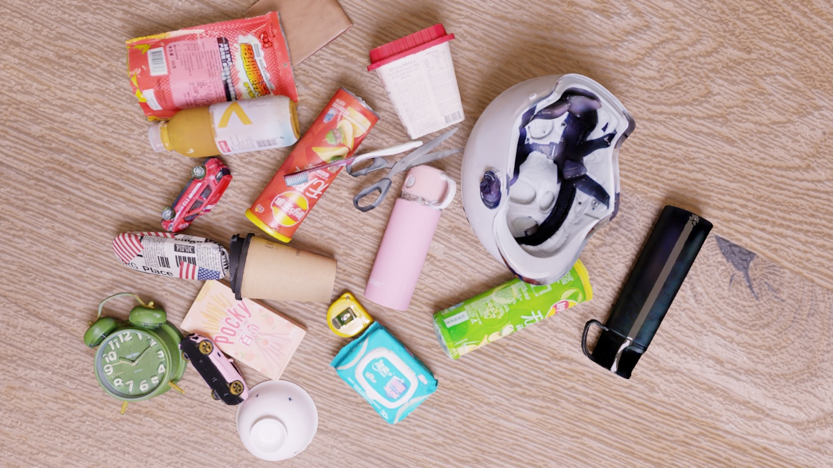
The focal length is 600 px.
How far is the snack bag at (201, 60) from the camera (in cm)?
80.0
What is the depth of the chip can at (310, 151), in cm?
80.9
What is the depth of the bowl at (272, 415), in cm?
83.4
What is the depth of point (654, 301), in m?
0.80
